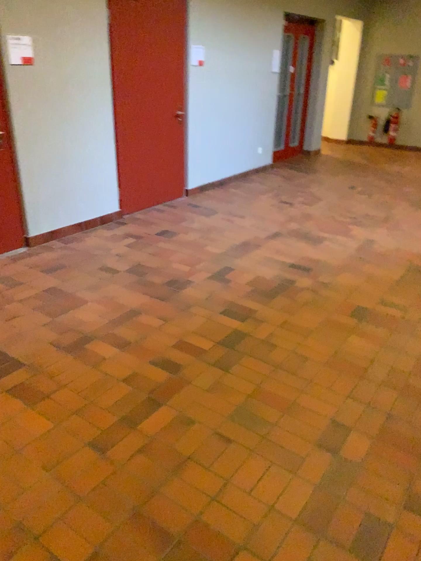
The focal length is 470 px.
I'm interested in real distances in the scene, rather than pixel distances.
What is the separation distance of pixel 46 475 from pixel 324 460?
1157 millimetres

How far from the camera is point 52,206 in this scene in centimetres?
432

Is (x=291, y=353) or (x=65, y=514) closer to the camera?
(x=65, y=514)

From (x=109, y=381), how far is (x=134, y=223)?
2626 millimetres

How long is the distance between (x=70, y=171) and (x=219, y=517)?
3.52 metres

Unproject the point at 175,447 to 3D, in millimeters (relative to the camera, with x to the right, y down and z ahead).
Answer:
(-150, 756, 2041)

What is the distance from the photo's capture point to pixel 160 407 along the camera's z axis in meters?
2.28

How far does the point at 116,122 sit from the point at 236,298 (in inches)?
100

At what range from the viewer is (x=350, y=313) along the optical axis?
10.3 feet

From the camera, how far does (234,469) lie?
1.93 m

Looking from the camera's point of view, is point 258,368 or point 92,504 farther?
point 258,368

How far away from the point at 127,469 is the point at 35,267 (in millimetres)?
2307

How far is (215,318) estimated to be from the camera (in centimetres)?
308

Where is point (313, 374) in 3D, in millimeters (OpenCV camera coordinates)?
(563, 544, 2527)

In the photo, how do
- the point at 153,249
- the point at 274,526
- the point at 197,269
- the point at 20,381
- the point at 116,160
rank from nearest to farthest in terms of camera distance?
the point at 274,526
the point at 20,381
the point at 197,269
the point at 153,249
the point at 116,160

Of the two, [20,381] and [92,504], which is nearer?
[92,504]

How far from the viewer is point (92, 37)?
4.25 metres

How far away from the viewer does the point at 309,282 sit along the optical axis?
3578 millimetres

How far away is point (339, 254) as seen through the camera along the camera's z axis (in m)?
4.13

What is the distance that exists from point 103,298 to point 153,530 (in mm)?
1876

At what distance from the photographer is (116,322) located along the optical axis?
3.01 meters

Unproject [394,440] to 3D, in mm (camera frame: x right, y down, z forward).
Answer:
(829, 745, 2090)

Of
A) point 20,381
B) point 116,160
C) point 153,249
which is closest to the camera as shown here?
point 20,381
